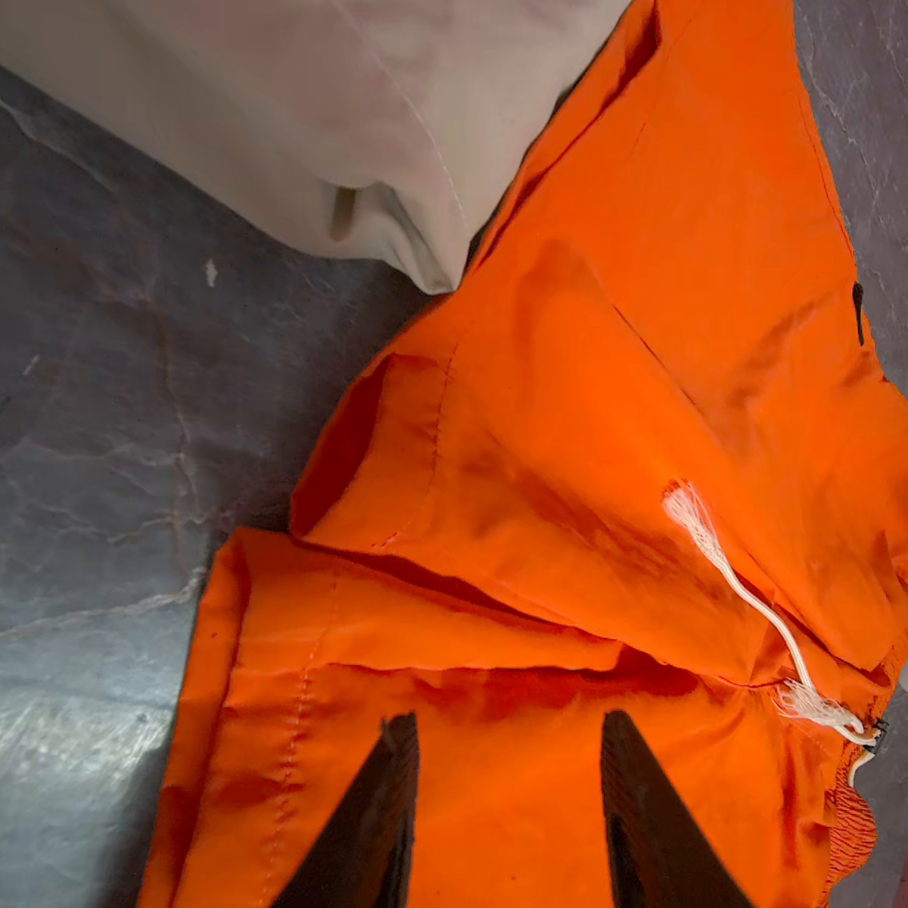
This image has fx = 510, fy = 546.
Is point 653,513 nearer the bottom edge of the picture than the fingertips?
No

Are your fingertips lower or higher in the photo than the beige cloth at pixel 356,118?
Lower

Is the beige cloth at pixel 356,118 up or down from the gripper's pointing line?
Up

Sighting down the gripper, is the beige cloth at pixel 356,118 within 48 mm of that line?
No

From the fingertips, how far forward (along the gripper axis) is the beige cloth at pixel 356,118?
About 6.0 cm

